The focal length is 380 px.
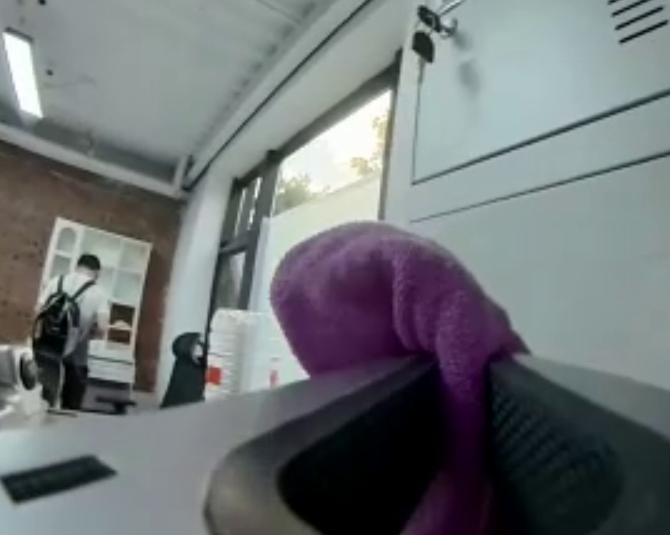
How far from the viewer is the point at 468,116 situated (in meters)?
0.236

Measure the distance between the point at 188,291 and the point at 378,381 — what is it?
12.195 feet

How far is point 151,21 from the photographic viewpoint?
82.13 inches

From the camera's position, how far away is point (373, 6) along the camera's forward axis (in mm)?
1430

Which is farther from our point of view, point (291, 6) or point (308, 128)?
point (308, 128)

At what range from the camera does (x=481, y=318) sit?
102 millimetres

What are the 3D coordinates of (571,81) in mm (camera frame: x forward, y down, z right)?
(164, -101, 129)

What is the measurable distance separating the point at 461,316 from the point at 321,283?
44 mm

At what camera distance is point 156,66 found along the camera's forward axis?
8.395ft

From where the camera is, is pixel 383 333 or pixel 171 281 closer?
pixel 383 333

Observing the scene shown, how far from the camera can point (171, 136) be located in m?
3.647

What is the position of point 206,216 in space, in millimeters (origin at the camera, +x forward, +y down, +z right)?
(3663, -438, -1208)

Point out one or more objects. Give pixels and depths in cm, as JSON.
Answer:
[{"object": "cloth", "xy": [393, 323], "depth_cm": 11.4}]

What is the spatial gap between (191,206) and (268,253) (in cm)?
173.7

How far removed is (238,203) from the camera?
12.176 ft

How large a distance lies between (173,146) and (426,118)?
416.1 centimetres

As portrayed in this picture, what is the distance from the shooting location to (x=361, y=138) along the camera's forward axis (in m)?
1.970

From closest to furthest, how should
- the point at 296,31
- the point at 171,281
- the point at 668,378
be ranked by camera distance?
the point at 668,378, the point at 296,31, the point at 171,281
